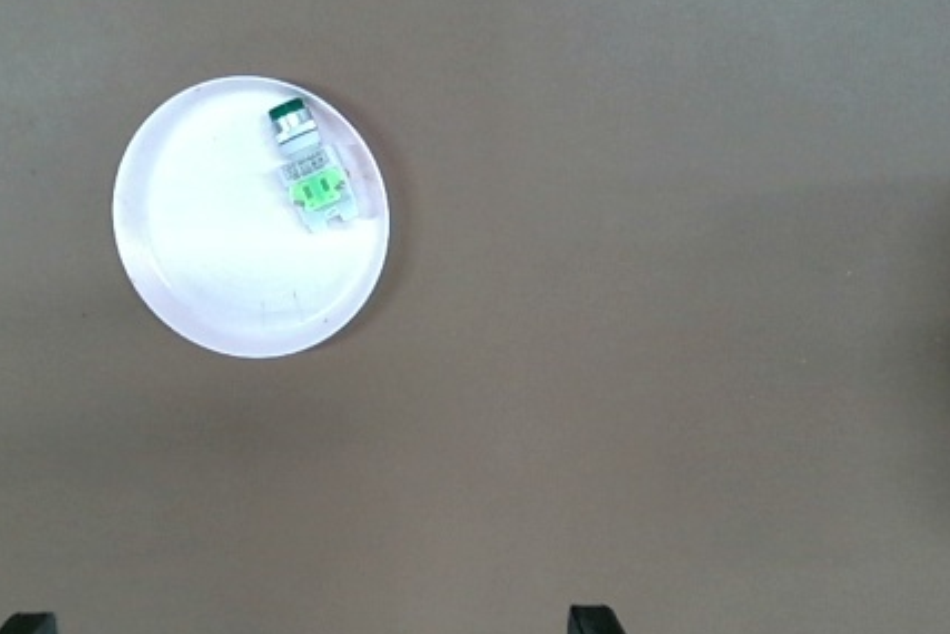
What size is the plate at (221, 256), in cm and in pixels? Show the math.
True size ≈ 18.5 cm
Opposite edges: (250, 76), (250, 357)
Size in pixels = 357 - 76 = 281 px
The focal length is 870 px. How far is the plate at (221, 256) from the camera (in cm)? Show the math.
Distance from the camera = focal length · true size / size in pixels = 870 · 18.5 / 281 = 57.3 cm
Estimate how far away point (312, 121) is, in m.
0.539
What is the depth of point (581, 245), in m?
0.555
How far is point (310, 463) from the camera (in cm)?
61.4
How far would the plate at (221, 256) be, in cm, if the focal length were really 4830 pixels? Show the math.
Distance from the camera = focal length · true size / size in pixels = 4830 · 18.5 / 281 = 318.0 cm
